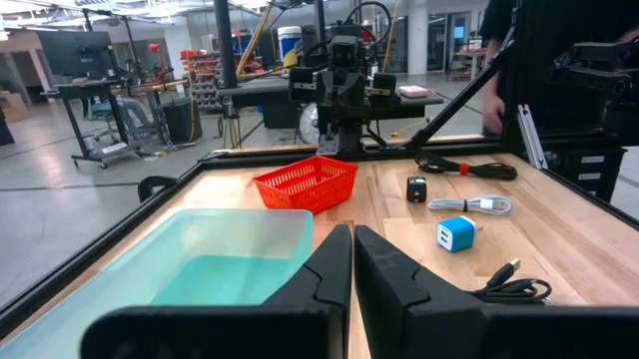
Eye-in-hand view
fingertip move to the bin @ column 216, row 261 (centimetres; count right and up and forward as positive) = [-15, -19, +26]
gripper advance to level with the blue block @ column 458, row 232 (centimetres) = 25
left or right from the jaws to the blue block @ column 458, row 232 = right
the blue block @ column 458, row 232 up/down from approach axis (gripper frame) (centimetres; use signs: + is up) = -14
